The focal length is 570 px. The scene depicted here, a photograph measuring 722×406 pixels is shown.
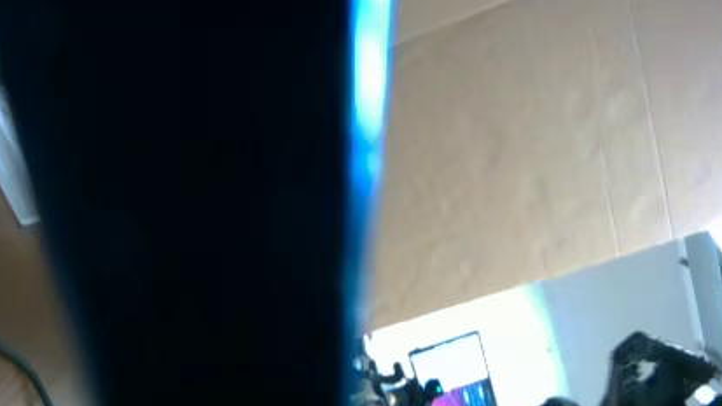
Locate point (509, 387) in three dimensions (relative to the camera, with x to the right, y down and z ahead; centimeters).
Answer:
(83.7, 105.6, 329.9)

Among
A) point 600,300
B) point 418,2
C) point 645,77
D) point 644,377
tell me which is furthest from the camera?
point 600,300

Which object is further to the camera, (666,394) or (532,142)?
(532,142)

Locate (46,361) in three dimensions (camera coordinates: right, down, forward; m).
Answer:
(-0.223, 0.112, 0.374)

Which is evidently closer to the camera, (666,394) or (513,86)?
(666,394)

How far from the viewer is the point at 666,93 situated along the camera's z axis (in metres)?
0.868

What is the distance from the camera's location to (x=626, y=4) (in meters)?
0.826

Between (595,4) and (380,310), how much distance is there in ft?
1.776

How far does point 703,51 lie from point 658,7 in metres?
0.093

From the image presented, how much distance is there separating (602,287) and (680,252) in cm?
65.0

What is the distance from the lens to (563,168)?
35.10 inches

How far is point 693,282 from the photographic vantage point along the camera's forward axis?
3961mm

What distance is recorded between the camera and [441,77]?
2.748 ft

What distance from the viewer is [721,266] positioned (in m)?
3.934

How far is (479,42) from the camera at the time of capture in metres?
0.827

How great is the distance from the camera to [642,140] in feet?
2.912

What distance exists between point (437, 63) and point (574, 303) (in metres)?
3.149

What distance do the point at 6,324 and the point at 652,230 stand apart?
0.901 m

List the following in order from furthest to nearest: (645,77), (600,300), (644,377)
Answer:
(600,300) → (645,77) → (644,377)

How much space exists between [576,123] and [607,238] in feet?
0.642

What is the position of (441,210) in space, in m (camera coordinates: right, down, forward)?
(0.120, 0.013, 0.896)

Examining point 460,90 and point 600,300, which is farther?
point 600,300

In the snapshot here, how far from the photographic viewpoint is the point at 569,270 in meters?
0.937
